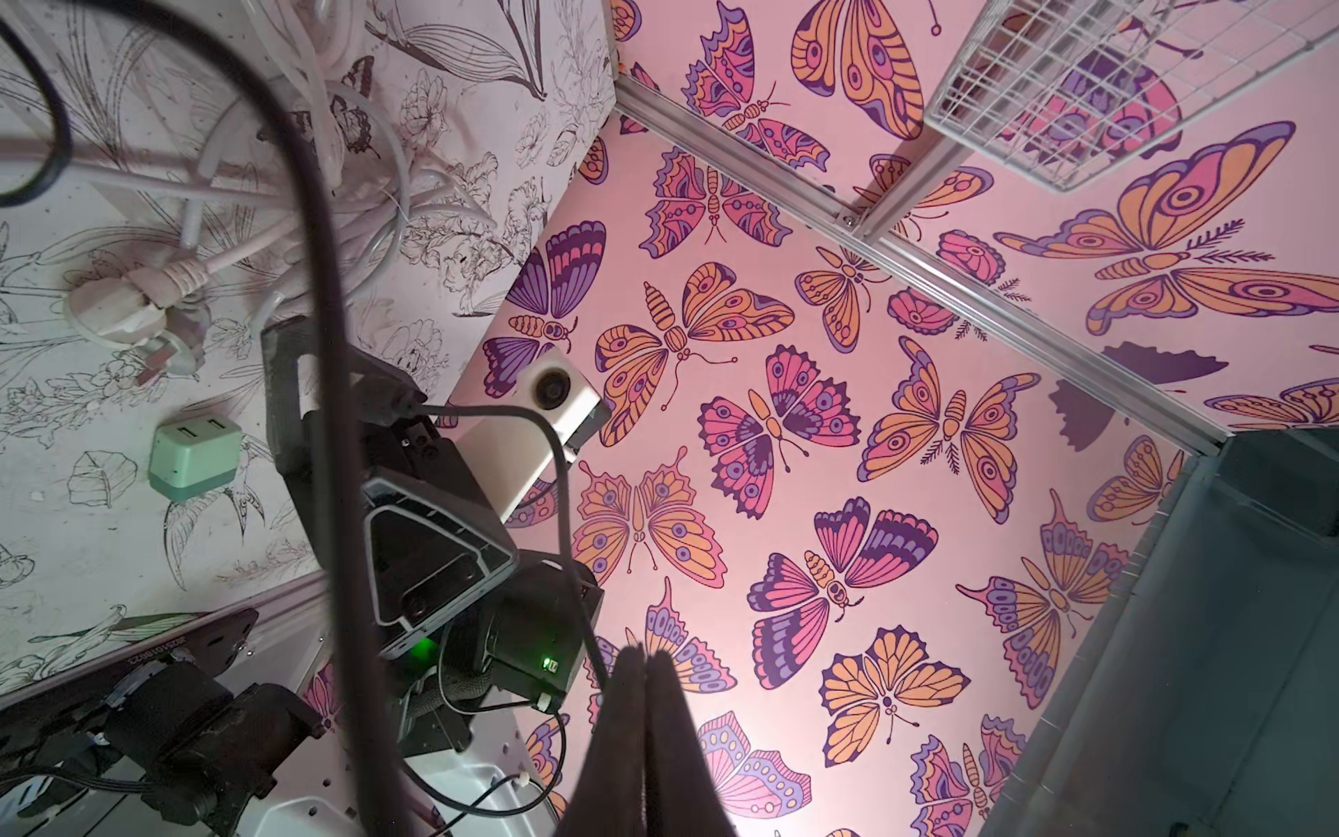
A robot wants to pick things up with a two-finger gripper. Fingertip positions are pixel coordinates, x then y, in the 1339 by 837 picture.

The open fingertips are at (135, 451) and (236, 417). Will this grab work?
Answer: Yes

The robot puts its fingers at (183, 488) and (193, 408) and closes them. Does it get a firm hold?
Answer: Yes

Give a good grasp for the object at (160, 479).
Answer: [[108, 480], [250, 427]]

